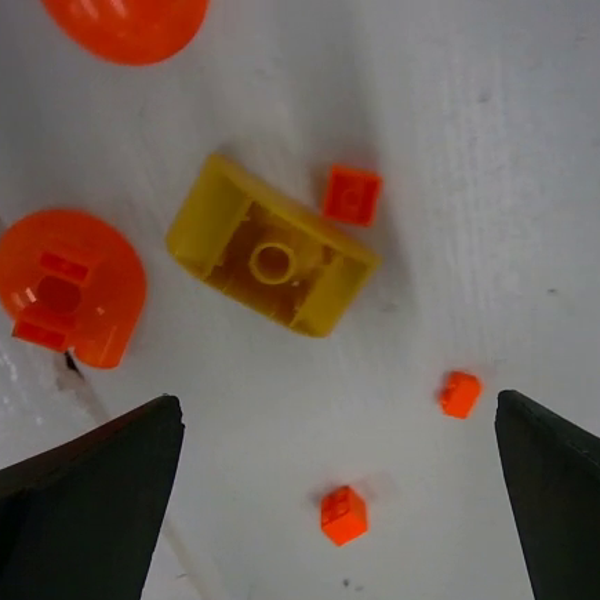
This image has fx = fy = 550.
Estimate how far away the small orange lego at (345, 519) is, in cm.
22.4
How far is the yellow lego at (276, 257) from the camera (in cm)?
16.8
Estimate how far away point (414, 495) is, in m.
0.237
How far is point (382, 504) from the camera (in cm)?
23.8
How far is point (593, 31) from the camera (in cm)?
15.9
